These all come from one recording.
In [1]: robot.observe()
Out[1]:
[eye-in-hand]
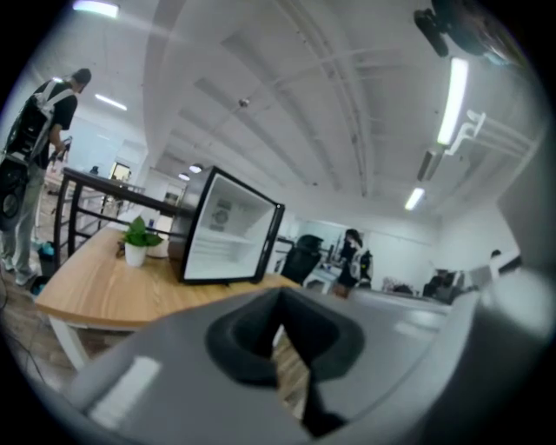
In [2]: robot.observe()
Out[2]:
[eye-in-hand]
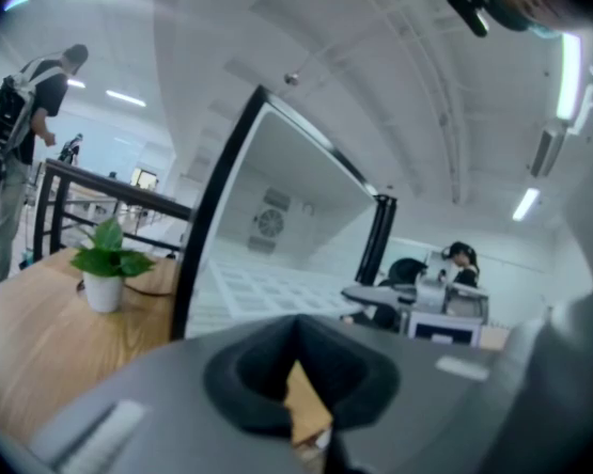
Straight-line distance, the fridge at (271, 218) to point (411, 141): 3.6 m.
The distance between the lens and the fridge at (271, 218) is 0.5 m.
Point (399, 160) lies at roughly 3.1 m from the camera.
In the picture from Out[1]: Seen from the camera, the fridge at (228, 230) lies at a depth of 0.7 m.
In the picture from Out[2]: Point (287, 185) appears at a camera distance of 0.5 m.
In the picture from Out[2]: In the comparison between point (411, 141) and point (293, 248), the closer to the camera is point (293, 248).
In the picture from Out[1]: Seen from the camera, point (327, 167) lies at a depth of 3.8 m.
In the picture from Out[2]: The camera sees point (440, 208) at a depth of 3.4 m.
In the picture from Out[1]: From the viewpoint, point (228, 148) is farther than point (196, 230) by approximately 3.4 m.
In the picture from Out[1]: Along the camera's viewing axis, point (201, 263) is 0.6 m out.
